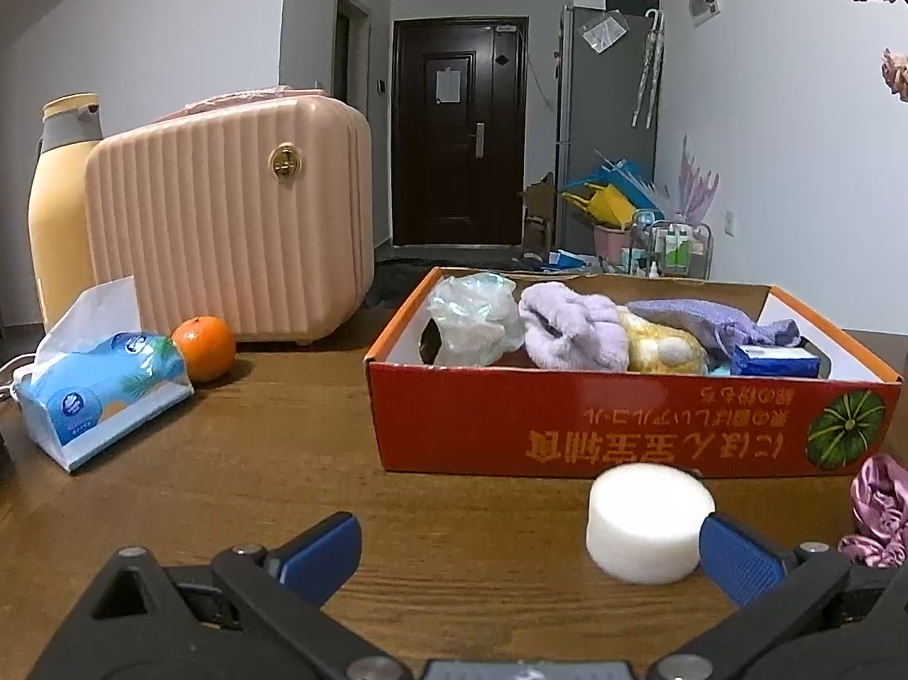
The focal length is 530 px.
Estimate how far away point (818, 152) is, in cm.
113.9
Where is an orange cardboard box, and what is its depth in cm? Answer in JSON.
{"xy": [520, 420], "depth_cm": 29.0}
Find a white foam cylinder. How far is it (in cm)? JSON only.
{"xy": [647, 513], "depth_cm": 23.3}
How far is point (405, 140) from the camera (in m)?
4.315
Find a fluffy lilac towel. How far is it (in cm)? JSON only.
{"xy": [571, 330], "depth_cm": 32.1}
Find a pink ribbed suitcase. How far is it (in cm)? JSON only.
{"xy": [236, 208], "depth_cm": 40.7}
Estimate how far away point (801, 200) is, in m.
1.261
